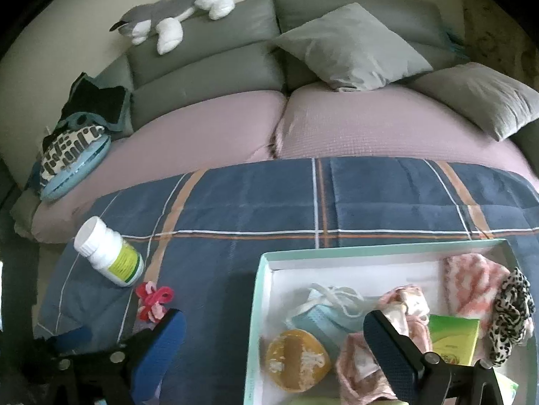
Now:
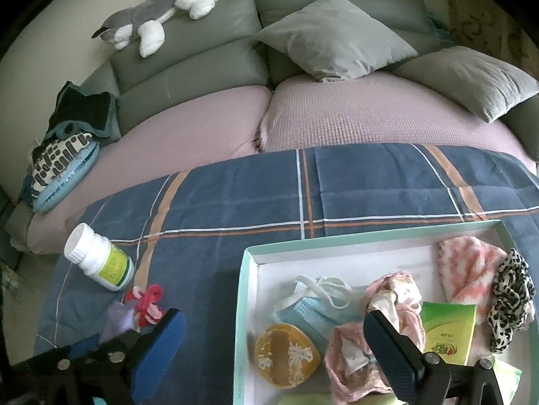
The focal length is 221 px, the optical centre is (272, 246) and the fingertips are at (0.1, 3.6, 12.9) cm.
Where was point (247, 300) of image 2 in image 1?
[261, 305]
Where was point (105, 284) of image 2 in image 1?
[113, 279]
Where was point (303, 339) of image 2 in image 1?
[316, 345]
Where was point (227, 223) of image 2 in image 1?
[242, 226]
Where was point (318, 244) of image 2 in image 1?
[332, 254]
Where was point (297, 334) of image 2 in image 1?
[310, 340]
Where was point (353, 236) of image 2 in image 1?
[366, 248]
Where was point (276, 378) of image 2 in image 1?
[286, 382]
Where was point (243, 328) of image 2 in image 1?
[257, 332]
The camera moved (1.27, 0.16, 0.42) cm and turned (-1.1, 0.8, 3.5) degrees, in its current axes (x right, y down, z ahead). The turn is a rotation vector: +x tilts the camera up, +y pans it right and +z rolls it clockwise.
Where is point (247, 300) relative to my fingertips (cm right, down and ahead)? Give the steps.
Same point in image 1: (261, 305)
Lens distortion: too large to triangulate
Depth by eye ≈ 18.4 cm
Right of the camera ≈ -2.2 cm
Down from the camera ≈ 4.6 cm
From the fingertips = (right, down, depth) − fingertips = (-2.2, 4.6, 18.4) − (0.1, 3.6, 12.9) = (-2.3, 1.0, 5.5) cm
Between the fingers? no
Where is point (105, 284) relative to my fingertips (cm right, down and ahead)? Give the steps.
Same point in image 1: (113, 279)
Lens distortion: too large to triangulate
Depth by eye ≈ 22.8 cm
Right of the camera ≈ -22.2 cm
Down from the camera ≈ 4.9 cm
From the fingertips = (right, down, depth) − fingertips = (-22.2, 4.9, 22.8) − (0.1, 3.6, 12.9) = (-22.3, 1.3, 9.9) cm
Between the fingers? no
